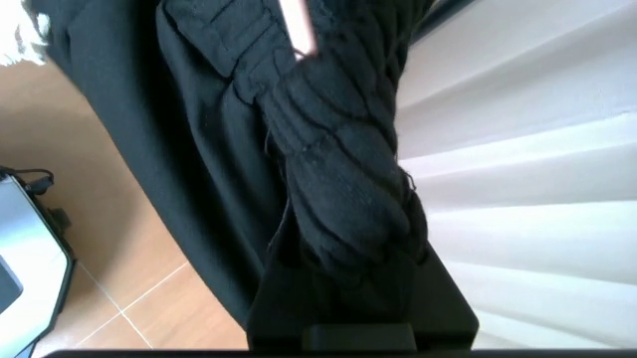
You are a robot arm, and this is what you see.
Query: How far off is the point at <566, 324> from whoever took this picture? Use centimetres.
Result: about 75.5 cm
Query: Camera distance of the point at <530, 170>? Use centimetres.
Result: about 61.4 cm
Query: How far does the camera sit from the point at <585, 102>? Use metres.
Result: about 0.474 m
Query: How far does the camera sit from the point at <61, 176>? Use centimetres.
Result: about 94.6 cm
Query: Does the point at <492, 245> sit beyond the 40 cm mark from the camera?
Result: yes
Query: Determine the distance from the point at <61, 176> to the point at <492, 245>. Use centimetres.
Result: about 123.4 cm
